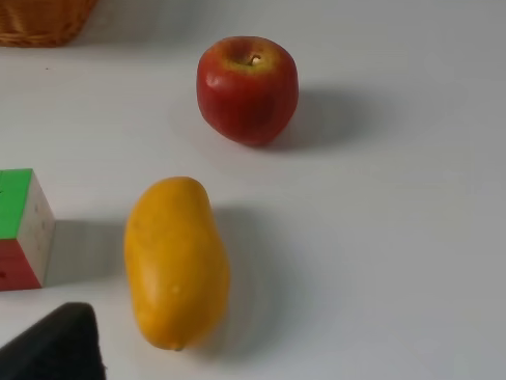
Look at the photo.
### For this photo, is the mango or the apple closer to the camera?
The mango is nearer.

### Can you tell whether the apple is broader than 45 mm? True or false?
true

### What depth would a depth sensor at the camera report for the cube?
Around 367 mm.

